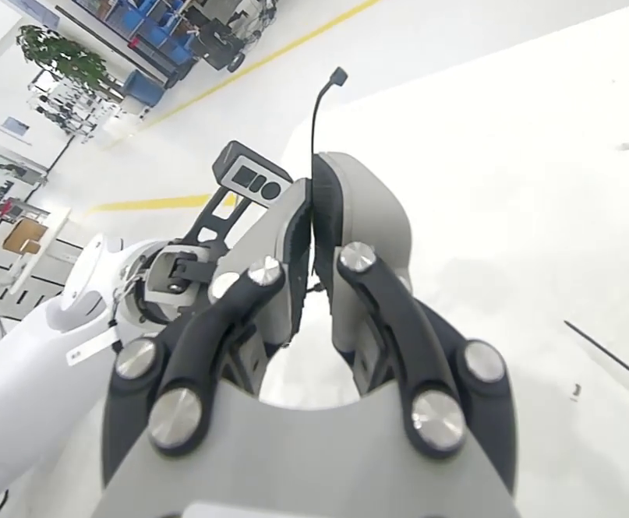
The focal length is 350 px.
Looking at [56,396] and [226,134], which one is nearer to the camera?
[56,396]

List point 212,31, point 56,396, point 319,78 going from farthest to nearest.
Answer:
point 212,31, point 319,78, point 56,396

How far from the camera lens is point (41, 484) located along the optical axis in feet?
7.941

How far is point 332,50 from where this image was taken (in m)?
2.144

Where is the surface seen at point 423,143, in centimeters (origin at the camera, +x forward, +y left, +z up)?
(44.9, -14.9, 15.8)

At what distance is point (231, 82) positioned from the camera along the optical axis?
10.413ft

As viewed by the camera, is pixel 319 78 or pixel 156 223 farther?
pixel 156 223

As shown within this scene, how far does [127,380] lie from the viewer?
0.248 ft

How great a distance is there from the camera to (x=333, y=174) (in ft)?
0.343

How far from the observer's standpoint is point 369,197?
100mm

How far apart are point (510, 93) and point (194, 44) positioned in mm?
4077

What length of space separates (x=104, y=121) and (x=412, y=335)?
6832mm

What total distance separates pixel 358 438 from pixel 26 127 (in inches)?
292.17

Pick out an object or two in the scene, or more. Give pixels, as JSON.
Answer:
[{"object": "thin black zip tie", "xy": [313, 119]}]

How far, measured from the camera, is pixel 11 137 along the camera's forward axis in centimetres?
529.1

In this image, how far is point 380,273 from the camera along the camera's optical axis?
0.086m

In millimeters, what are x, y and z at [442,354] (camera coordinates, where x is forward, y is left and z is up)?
(74, -25, -17)

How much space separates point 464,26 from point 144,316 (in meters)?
1.828
